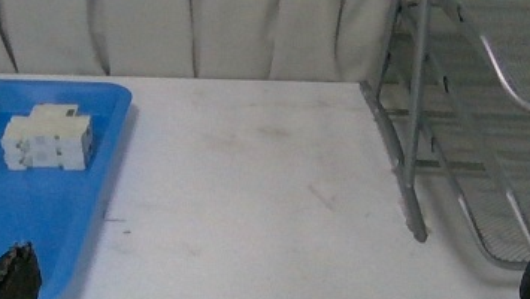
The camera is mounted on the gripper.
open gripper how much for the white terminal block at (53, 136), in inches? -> Somewhere near 3.2 inches.
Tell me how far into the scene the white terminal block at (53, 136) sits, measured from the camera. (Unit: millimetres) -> Maybe 552 millimetres.
